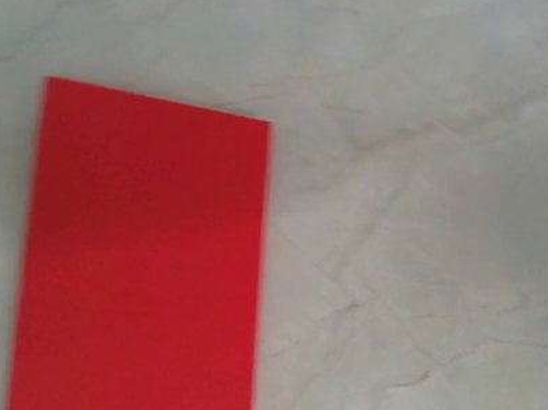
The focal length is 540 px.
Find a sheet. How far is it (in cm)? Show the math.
Position in the image: (138, 322)
Opposite edges: (16, 320), (256, 335)
Apparent size = sqrt((256 - 16)^2 + (335 - 320)^2) = 240 px
Actual size ≈ 10.0 cm
Depth = focal length * actual size / apparent size = 540 * 10.0 / 240 = 22.5 cm
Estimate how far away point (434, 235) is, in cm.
29.4
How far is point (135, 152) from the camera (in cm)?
23.9
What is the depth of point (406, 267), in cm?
28.6
